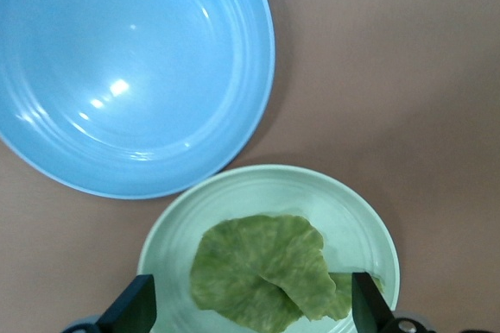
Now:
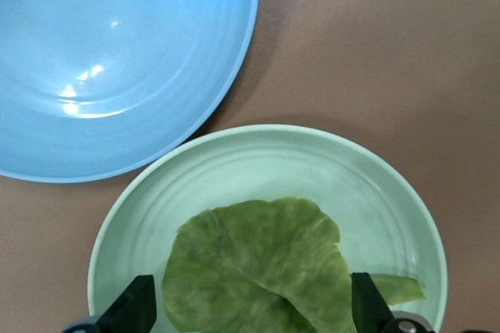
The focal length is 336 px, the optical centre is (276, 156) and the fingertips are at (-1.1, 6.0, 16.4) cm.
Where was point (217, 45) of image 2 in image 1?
[241, 103]
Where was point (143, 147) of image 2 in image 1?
[183, 175]
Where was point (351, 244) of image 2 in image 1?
[332, 250]
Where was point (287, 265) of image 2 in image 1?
[284, 263]
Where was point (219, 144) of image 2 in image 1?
[238, 176]
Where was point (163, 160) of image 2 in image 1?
[197, 188]
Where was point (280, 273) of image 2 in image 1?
[277, 269]
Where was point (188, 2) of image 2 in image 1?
[221, 70]
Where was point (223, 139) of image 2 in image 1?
[241, 173]
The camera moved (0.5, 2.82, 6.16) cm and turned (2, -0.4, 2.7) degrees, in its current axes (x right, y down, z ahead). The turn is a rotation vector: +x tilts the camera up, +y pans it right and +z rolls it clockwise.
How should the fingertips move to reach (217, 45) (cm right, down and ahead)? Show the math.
Match in image 1: (241, 103)
Lens distortion: small
Corrected for the turn = (241, 103) rotated by (-2, 0.4, -2.7) degrees = (241, 117)
Shift in y = 117 - 45 = 72 px
Pixels from centre = 117 - 156 = -39 px
Depth = (focal length × move down - pixels from centre × move ahead) / shift = (336 × 2.82 - (-39) × 6.16) / 72 = (947.52 - (-240.24)) / 72 = 1187.76 / 72 = 16.5 cm
Right of the camera = (x - centre x) × depth / focal length = (217 - 276) × 16.5 / 336 = -2.9 cm
Down from the camera = (y - centre y) × depth / focal length = (45 - 156) × 16.5 / 336 = -5.5 cm
From the fingertips = (right, down, depth) - fingertips = (-2.9, -5.5, 16.5) - (-1.1, 6.0, 16.4) = (-1.8, -11.5, 0.1) cm
If I closed now, would that point be between the fingertips? no
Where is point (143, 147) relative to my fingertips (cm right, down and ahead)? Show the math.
Match in image 1: (183, 175)
Lens distortion: small
Corrected for the turn = (183, 175) rotated by (-2, 0.4, -2.7) degrees = (187, 191)
Shift in x = 187 - 143 = 44 px
Pixels from centre = 187 - 276 = -89 px
Depth = (focal length × move right - pixels from centre × move ahead) / shift = (336 × 0.5 - (-89) × 6.16) / 44 = (168 - (-548.24)) / 44 = 716.24 / 44 = 16.3 cm
Right of the camera = (x - centre x) × depth / focal length = (143 - 276) × 16.3 / 336 = -6.5 cm
Down from the camera = (y - centre y) × depth / focal length = (147 - 156) × 16.3 / 336 = -0.4 cm
From the fingertips = (right, down, depth) - fingertips = (-6.5, -0.4, 16.3) - (-1.1, 6.0, 16.4) = (-5.4, -6.4, -0.1) cm
If I closed now, would that point be between the fingertips? no
